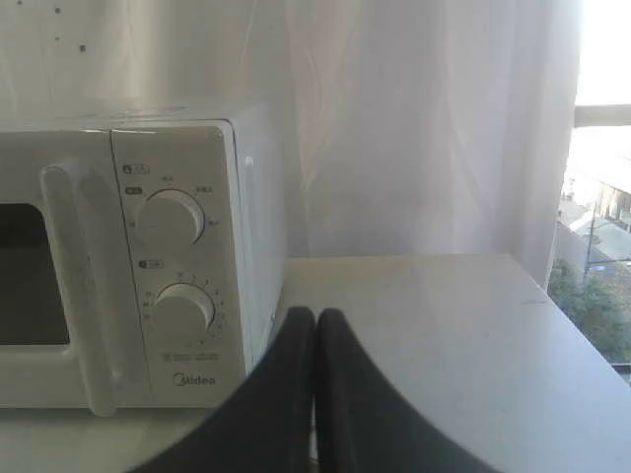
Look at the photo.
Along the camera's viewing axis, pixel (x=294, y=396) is 3.1 inches out.
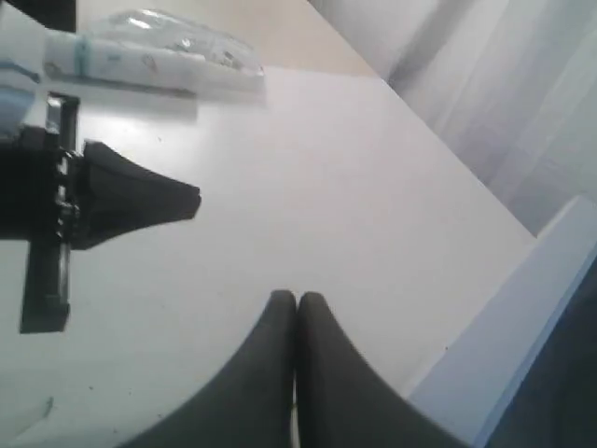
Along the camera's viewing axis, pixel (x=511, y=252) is 26.7 inches out.
